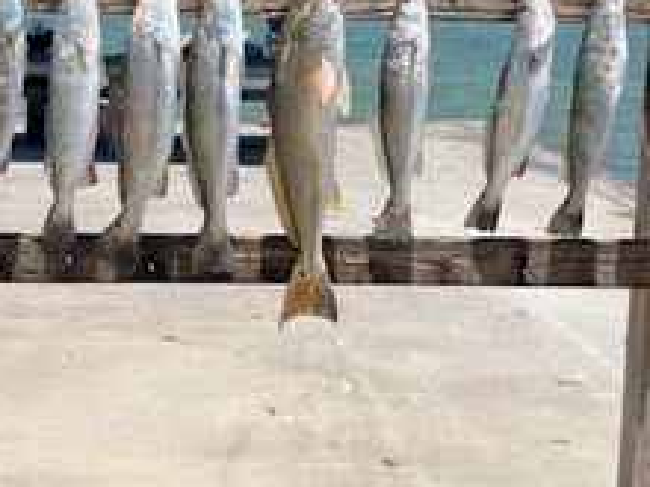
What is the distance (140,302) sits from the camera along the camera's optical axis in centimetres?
788

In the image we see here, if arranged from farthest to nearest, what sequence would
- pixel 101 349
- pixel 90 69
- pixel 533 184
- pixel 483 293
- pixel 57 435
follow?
1. pixel 533 184
2. pixel 483 293
3. pixel 101 349
4. pixel 57 435
5. pixel 90 69

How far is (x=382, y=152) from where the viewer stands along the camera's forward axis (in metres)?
3.13

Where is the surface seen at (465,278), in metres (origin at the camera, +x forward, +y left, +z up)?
(3.26, -0.32, -0.08)

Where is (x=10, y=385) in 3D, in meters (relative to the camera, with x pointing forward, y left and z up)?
(6.33, 1.42, -0.64)

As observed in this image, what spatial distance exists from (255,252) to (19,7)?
75 centimetres

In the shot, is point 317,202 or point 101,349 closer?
point 317,202

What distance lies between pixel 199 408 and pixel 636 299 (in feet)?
9.78

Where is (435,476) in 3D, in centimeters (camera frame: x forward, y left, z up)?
(545, -42, -90)

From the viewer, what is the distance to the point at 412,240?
128 inches

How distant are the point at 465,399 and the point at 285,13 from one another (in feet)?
11.6

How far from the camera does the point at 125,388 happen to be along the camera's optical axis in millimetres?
6355

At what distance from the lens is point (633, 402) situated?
11.5 ft

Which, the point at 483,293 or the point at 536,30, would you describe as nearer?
the point at 536,30

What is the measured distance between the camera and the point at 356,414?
6116 mm

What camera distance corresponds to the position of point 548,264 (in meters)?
3.27

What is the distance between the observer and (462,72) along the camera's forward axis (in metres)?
41.7

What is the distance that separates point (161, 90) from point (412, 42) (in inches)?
21.2

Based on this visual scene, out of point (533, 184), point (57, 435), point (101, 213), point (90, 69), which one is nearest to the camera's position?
point (90, 69)

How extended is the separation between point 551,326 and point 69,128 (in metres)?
5.03

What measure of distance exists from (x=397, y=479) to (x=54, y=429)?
4.74 ft

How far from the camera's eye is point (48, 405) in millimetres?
6066

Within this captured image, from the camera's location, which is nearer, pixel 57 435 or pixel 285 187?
pixel 285 187
